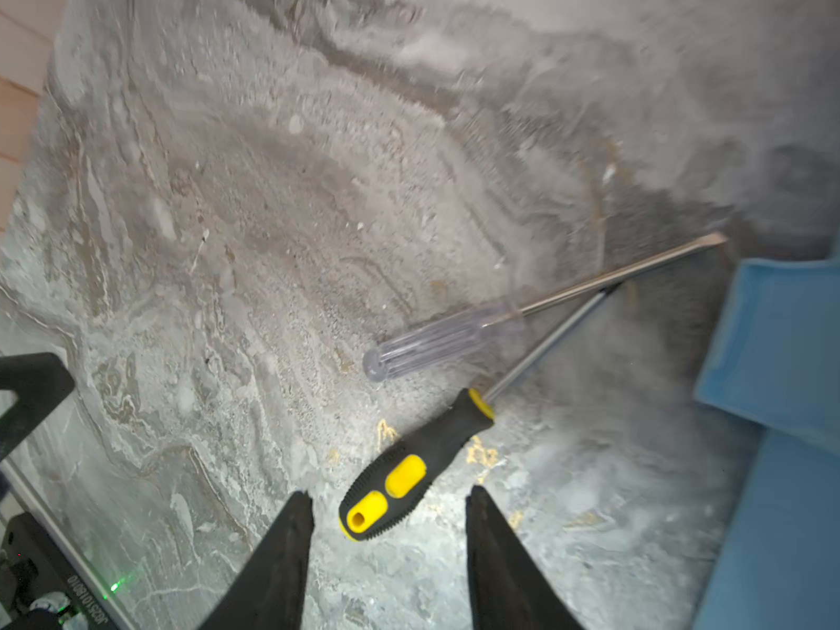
Q: What lateral offset do the fingertips have to make up to be aligned with the black-and-yellow screwdriver near (410, 474), in centimeters? Number only. Count right as positive.
A: 1.4
Q: In this picture, how far from the camera is the black-and-yellow screwdriver near (410, 474), in centimeters? Number only.
A: 14.9
